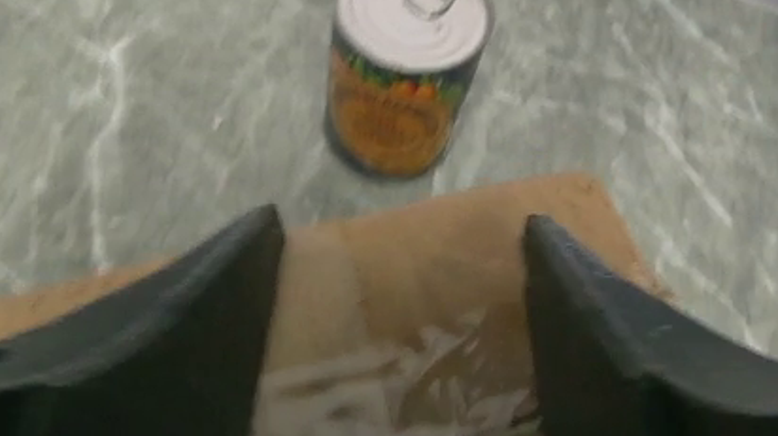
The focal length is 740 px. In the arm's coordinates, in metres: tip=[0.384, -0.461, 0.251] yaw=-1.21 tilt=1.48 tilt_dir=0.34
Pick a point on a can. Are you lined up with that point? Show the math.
Can: pixel (408, 61)
Going straight down, the gripper lands at: (395, 244)
Error right in the image ≈ 0.012 m
Error up in the image ≈ 0.141 m
Image right, in the arm's axes = (cos(yaw), sin(yaw)) = (cos(-1.21), sin(-1.21)) = (0.353, -0.936)
Image up, in the arm's axes = (-sin(yaw), cos(yaw)) = (0.936, 0.353)
Move = error right · image right + error up · image up = 0.012 · (0.353, -0.936) + 0.141 · (0.936, 0.353) = (0.136, 0.039) m
New position = tip + move = (0.384, -0.461) + (0.136, 0.039) = (0.520, -0.422) m
Distance to move = √(0.136² + 0.039²) = 0.141 m
Lined up (within 0.02 m)? 0.141 ≥ 0.02, so no
